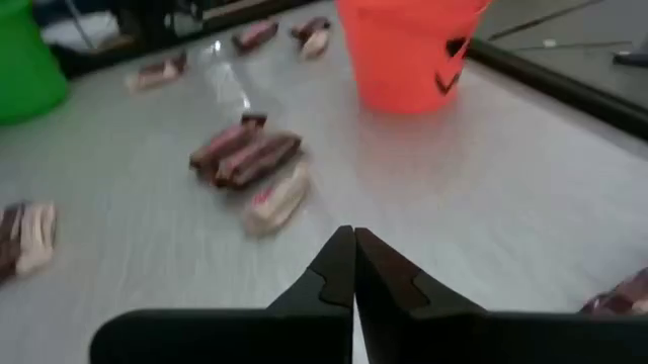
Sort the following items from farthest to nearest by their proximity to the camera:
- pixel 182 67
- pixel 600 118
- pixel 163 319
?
pixel 182 67 > pixel 600 118 > pixel 163 319

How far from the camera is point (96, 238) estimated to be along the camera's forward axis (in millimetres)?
285

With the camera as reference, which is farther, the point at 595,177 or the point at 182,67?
the point at 182,67

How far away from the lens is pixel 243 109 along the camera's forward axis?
15.75 inches

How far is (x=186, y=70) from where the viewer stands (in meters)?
0.523

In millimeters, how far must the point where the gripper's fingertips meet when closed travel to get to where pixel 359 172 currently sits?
181

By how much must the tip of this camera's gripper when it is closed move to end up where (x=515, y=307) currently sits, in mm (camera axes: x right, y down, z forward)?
(98, 52, 76)

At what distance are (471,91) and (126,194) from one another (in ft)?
1.197

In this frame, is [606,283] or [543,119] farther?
[543,119]

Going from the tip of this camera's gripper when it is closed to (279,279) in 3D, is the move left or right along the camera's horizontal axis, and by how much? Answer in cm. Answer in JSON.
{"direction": "left", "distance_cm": 4.1}

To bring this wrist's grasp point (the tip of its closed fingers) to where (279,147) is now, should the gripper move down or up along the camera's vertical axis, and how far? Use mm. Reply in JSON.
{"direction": "up", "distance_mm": 52}

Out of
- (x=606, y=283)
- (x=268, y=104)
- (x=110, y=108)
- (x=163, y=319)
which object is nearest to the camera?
(x=163, y=319)

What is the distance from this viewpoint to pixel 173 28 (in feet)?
2.036

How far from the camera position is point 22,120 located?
487 millimetres

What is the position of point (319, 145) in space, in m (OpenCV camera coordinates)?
(-0.004, -0.038, 0.324)

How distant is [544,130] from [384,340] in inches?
11.36

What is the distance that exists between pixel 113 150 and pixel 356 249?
394 millimetres

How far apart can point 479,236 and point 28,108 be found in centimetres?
61.0

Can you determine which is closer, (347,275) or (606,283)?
(347,275)

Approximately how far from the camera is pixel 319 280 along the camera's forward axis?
6.9 cm

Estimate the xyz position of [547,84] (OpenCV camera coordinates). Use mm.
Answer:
(219, -97, 320)

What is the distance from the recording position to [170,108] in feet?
1.429

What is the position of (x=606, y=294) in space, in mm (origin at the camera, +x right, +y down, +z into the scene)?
(145, 57, 168)

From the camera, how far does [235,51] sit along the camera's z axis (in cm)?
54.4

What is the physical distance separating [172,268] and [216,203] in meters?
0.065

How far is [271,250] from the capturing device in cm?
24.4

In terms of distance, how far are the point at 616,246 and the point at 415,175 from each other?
0.441 ft
